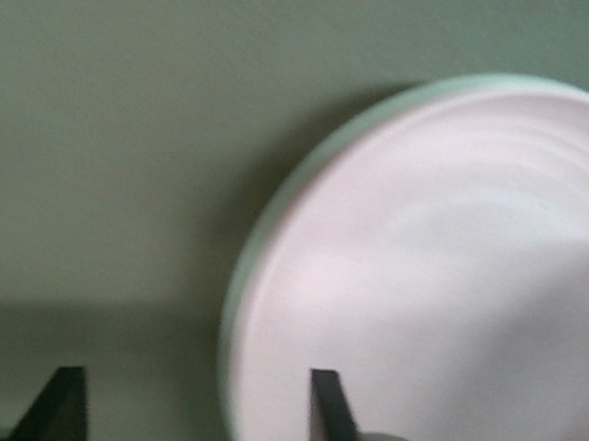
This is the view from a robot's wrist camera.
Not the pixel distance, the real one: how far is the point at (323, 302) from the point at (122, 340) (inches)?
They're about 3.0 in apart.

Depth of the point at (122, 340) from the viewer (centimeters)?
I'd estimate 22.2 cm.

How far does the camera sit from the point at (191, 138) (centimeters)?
21.5 cm.

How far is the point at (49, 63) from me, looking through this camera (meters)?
Roughly 0.197 m from the viewpoint.

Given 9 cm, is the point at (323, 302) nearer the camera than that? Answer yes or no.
no

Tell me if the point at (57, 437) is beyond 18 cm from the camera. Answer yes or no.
no

